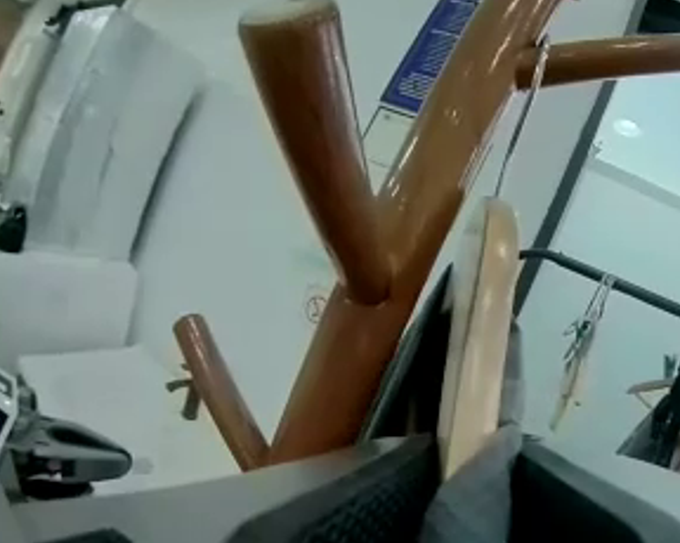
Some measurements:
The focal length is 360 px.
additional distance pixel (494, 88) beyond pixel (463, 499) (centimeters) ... 3.5
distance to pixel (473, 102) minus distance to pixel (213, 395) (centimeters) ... -5.7
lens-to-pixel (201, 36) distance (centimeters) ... 122.2
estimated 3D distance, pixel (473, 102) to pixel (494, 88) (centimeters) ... 1.0
